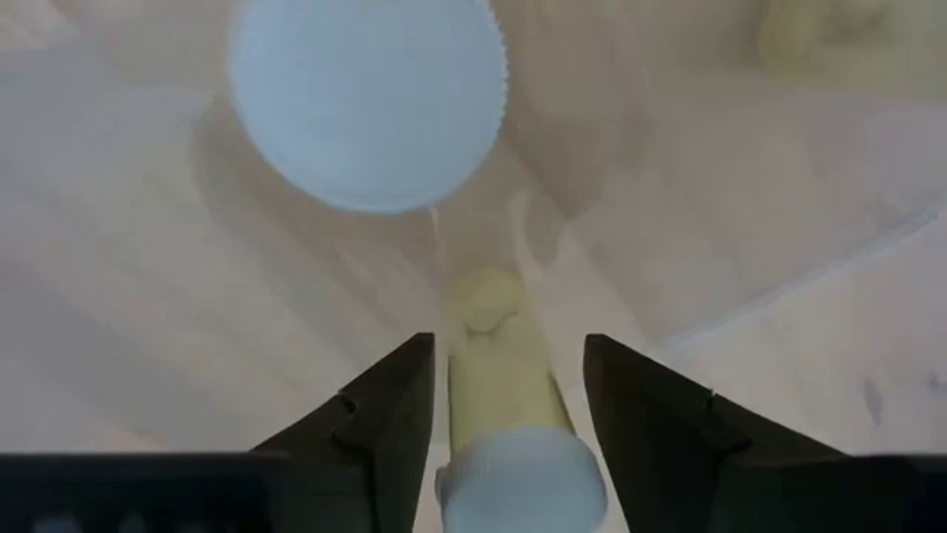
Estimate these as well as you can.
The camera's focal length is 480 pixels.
Tell me the sideways distance I'd have to cover to line up with the bottle at (x=503, y=400). I need it in millimeters.
Left by 4 mm.
So how far away from us is the bottle at (x=503, y=400) in this picture?
1) 43 mm 2) 93 mm
2
